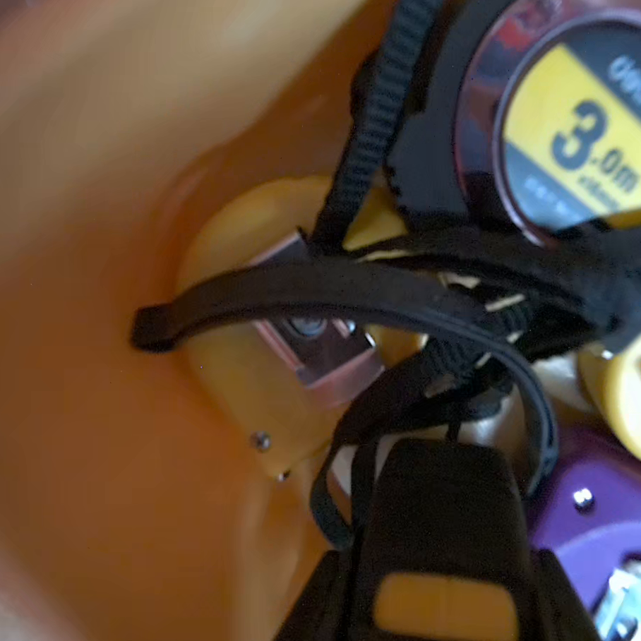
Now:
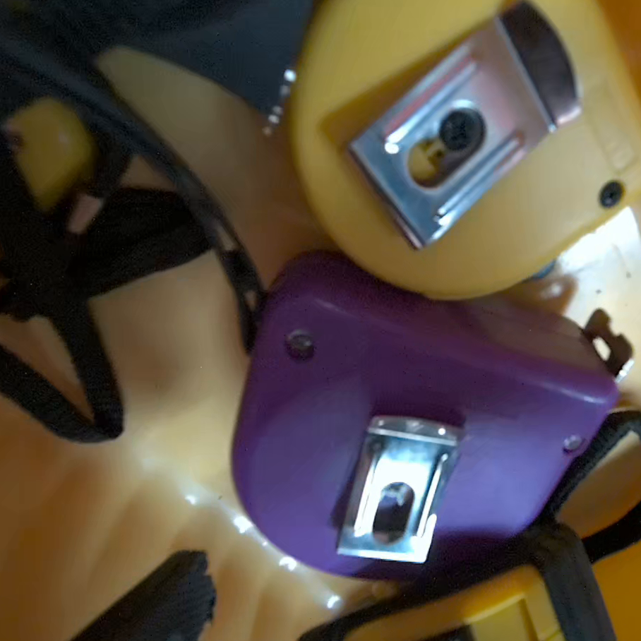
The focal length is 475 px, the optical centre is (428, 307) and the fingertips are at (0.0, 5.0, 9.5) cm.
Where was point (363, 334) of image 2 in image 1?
[626, 498]
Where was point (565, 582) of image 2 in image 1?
out of view
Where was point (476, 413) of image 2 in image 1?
out of view
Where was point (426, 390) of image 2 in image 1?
out of view
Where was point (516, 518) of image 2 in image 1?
out of view
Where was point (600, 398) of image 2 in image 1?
out of view
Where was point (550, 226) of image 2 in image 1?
out of view
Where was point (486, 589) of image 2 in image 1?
out of view
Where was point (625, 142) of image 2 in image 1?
out of view
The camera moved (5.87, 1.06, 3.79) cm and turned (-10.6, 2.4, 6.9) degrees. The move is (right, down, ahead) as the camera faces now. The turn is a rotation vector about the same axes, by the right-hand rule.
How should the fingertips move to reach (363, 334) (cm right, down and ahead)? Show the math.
Same point in image 1: (626, 498)
Lens distortion: small
Corrected for the turn = (626, 498) rotated by (10.6, -2.4, -6.9) degrees = (609, 378)
Shift in x = 609 - 363 = 246 px
Pixels from centre = 609 - 428 = 181 px
Depth = (focal length · move right - pixels from centre · move ahead) / shift = (475 · 5.87 - 181 · 3.79) / 246 = (2788.25 - 685.99) / 246 = 2102.26 / 246 = 8.5 cm
Right of the camera = (x - centre x) · depth / focal length = (363 - 428) · 8.5 / 475 = -1.2 cm
Down from the camera = (y - centre y) · depth / focal length = (334 - 307) · 8.5 / 475 = 0.5 cm
From the fingertips = (right, down, depth) - fingertips = (-1.2, 0.5, 8.5) - (0.0, 5.0, 9.5) = (-1.2, -4.5, -1.0) cm
Between the fingers? no
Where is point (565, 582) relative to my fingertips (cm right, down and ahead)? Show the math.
Same point in image 1: out of view, so can't triangulate
Depth by eye ≈ 10.4 cm
Right of the camera ≈ 3.0 cm
Down from the camera ≈ 5.6 cm
From the fingertips = (right, down, depth) - fingertips = (3.0, 5.6, 10.4) - (0.0, 5.0, 9.5) = (3.0, 0.6, 0.9) cm
Between the fingers? maybe
